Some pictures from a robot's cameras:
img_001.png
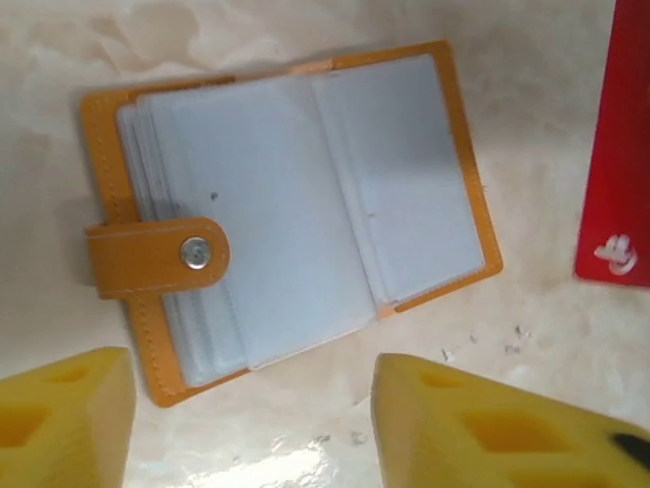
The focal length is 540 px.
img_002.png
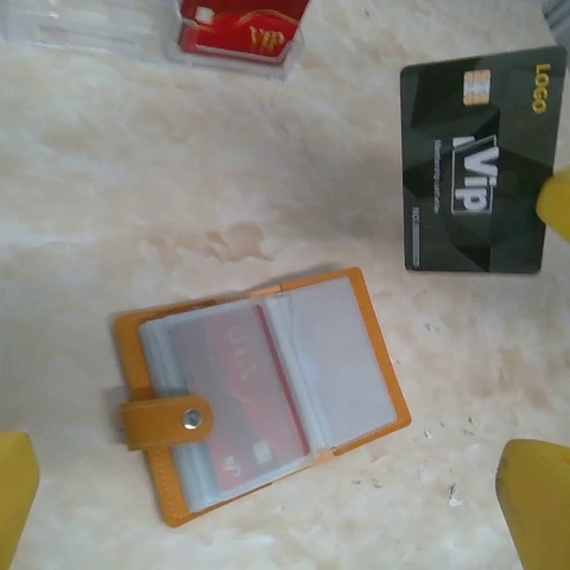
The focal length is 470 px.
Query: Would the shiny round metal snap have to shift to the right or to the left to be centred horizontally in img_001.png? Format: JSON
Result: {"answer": "right"}
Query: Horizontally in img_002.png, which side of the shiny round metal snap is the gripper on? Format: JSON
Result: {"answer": "right"}
